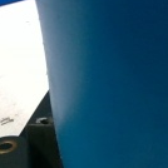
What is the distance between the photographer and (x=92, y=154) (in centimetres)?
6.1

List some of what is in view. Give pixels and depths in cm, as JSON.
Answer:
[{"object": "bottle", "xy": [166, 59], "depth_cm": 4.3}]

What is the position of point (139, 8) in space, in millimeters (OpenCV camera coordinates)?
(8, -11, 40)

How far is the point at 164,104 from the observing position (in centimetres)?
4.7

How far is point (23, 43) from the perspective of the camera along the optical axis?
268 millimetres

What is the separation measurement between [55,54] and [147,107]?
2.1 centimetres

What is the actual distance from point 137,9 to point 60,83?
25mm

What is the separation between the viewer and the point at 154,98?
0.154ft

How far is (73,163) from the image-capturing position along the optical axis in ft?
0.224

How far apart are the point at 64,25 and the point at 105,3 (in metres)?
0.010

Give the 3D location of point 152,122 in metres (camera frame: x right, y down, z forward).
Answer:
(0.013, 0.007, 0.050)

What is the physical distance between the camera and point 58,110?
0.065 m

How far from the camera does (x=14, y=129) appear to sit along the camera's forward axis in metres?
0.183

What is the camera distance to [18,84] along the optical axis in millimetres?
219
